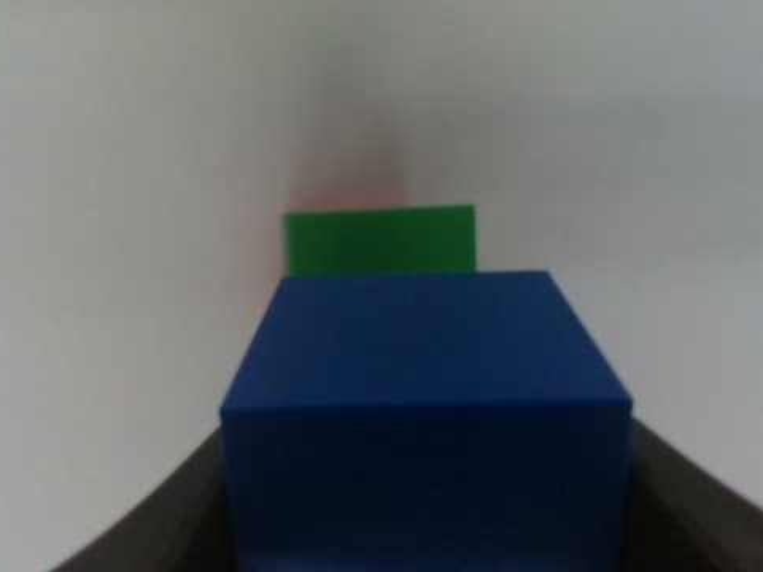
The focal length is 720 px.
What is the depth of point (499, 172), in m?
0.29
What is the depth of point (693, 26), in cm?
29.1
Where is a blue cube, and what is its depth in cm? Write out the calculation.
Position in the image: (428, 404)
Edge pixels: (221, 422), (630, 420)
Size in pixels = sqrt((630 - 221)**2 + (422 - 420)**2) = 409 px
True size ~ 5.5 cm
Distance from the camera = focal length * true size / size in pixels = 720 * 5.5 / 409 = 9.7 cm
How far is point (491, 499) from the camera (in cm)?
9.9
